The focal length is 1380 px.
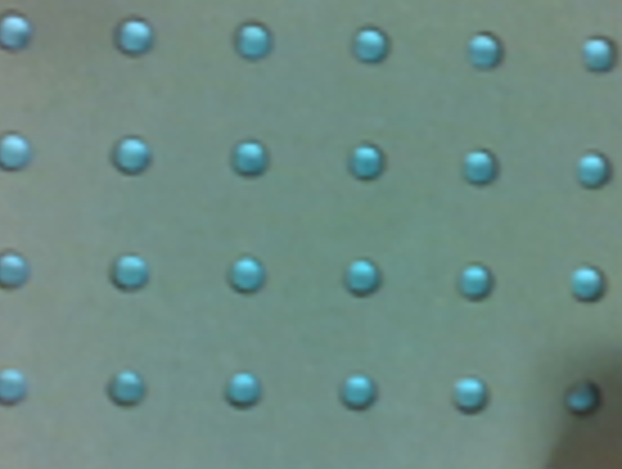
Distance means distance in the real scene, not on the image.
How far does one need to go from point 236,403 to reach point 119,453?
28mm

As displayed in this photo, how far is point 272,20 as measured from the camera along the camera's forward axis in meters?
0.299

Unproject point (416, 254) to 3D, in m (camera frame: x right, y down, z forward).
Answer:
(0.023, 0.004, 0.302)

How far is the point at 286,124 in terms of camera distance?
0.984ft

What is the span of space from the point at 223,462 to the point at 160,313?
0.036 meters

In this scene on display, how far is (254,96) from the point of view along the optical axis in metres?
0.299

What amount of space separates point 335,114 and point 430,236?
3.4 cm

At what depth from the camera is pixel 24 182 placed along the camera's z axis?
0.299 m

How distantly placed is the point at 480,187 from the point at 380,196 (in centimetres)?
2.2

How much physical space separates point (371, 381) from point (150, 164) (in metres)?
0.067

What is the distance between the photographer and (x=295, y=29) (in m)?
0.299

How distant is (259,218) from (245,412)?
0.140ft

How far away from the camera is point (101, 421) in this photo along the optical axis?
0.990ft

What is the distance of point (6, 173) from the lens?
299 mm

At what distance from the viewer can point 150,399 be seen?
0.302 meters

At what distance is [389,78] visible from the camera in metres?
0.300

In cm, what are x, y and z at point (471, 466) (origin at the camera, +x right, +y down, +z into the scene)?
(3.6, 5.2, 30.6)

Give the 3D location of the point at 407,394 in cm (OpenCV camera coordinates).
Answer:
(2.1, 3.5, 30.4)
